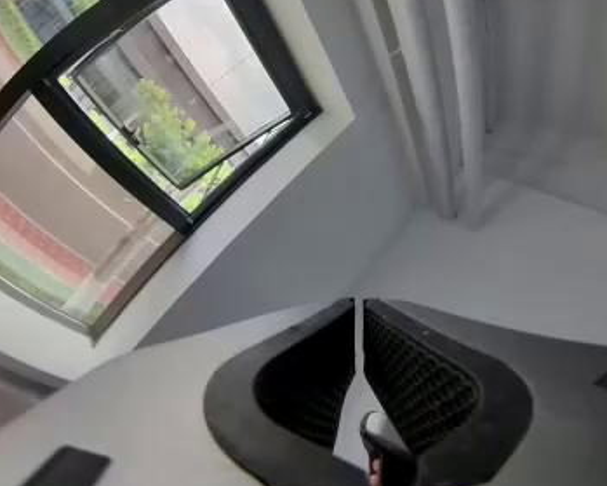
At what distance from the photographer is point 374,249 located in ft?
5.687

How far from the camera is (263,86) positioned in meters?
1.153

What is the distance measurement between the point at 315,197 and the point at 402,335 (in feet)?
3.681

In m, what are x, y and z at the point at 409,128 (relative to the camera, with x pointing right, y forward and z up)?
(0.528, 1.157, 0.569)

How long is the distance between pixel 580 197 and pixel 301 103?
2014 mm

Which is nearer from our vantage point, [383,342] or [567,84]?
[383,342]

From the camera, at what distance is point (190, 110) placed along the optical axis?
115.5cm

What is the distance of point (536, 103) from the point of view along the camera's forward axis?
142.4 centimetres

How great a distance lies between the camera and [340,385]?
0.361 ft

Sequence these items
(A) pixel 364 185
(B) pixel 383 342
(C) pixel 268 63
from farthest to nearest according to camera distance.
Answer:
(A) pixel 364 185
(C) pixel 268 63
(B) pixel 383 342

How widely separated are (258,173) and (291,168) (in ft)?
0.619

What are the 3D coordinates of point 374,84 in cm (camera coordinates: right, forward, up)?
(31.1, 102.0, 71.9)

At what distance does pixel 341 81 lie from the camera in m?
0.919

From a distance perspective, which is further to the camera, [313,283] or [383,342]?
[313,283]

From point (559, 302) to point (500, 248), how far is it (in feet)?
1.649

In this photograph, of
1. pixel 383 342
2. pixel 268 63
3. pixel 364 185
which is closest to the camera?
pixel 383 342

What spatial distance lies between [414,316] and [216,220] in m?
1.164

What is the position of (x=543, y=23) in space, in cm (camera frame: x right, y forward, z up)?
(157.4, 87.9, 139.1)

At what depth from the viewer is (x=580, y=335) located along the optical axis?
101.3 cm

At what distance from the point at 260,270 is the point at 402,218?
3.615 ft

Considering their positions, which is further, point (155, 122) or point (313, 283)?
point (313, 283)

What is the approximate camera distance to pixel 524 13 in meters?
0.918

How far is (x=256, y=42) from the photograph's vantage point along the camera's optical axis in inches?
35.78
